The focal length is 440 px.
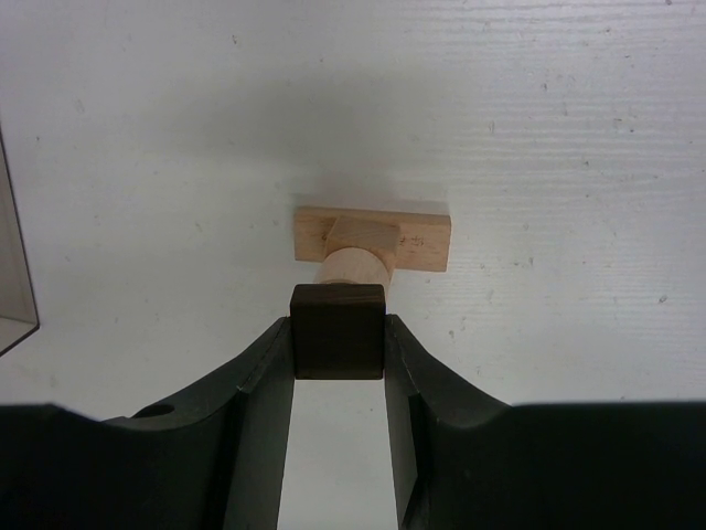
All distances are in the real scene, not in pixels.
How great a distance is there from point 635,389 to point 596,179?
4.91 inches

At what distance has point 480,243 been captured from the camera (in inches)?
8.47

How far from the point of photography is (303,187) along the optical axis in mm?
215

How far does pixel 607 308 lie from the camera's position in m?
0.220

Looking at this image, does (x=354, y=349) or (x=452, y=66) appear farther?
(x=452, y=66)

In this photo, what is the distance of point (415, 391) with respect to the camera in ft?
0.268

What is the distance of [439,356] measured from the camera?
24.7 cm

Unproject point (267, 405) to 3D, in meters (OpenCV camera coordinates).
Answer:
(-0.020, 0.032, 0.100)

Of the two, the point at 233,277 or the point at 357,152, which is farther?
the point at 233,277

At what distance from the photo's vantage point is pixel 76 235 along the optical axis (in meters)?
0.246

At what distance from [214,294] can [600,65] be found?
219 mm

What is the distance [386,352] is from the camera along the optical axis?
0.429 feet

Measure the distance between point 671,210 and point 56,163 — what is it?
0.999 feet

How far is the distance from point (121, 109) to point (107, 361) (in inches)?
6.52

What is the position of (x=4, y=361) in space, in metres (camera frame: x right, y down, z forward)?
(-0.244, 0.065, 0.300)

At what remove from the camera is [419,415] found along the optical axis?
0.069 m

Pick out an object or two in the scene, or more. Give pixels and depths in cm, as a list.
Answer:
- dark brown cube (339, 328): 13.8 cm
- pale tan oblong block (420, 239): 20.5 cm
- pale wooden cylinder (355, 265): 16.6 cm

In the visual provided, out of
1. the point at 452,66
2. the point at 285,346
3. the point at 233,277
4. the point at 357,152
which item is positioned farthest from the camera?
the point at 233,277
